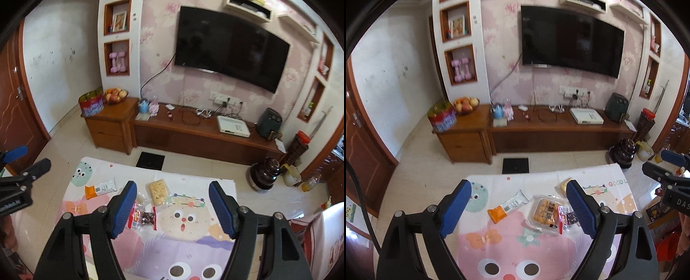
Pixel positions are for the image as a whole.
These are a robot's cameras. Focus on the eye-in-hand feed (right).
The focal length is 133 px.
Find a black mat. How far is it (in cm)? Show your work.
Location: (516, 165)
Edges: (502, 166), (528, 165)
Size in the image = sqrt((528 - 502)^2 + (166 - 165)^2) = 26 px
Physical size: about 26.5 cm
Depth = focal length * physical size / size in the image = 133 * 26.5 / 26 = 135.6 cm
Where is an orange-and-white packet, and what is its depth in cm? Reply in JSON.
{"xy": [507, 206], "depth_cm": 38.3}
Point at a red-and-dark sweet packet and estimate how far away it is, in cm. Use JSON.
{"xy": [569, 217], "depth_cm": 33.3}
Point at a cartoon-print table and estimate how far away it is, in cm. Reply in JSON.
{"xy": [496, 243], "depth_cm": 31.2}
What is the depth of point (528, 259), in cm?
27.3
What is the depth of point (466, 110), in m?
1.10
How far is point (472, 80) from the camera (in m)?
1.12
